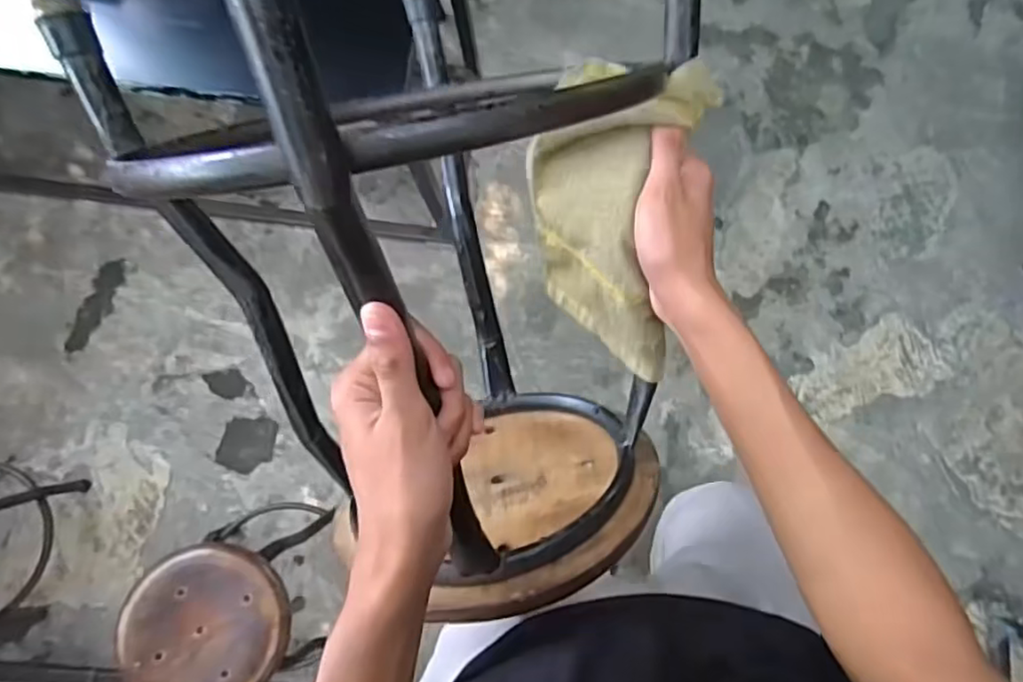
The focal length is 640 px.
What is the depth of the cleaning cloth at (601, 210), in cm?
46.3
